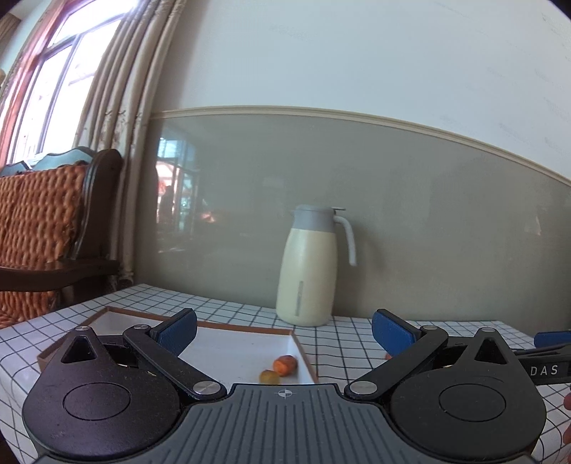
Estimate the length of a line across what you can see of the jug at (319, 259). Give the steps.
Real size: about 27.2 cm
Edge pixels: (307, 326), (329, 207)
Apparent size = sqrt((329 - 307)^2 + (326 - 207)^2) = 121 px
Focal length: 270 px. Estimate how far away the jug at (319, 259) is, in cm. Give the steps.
Distance = focal length * real size / apparent size = 270 * 27.2 / 121 = 60.7 cm
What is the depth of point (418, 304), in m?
0.70
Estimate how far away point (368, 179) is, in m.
0.70
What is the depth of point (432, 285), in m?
0.70
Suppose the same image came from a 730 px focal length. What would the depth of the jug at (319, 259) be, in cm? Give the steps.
Distance = focal length * real size / apparent size = 730 * 27.2 / 121 = 164.1 cm
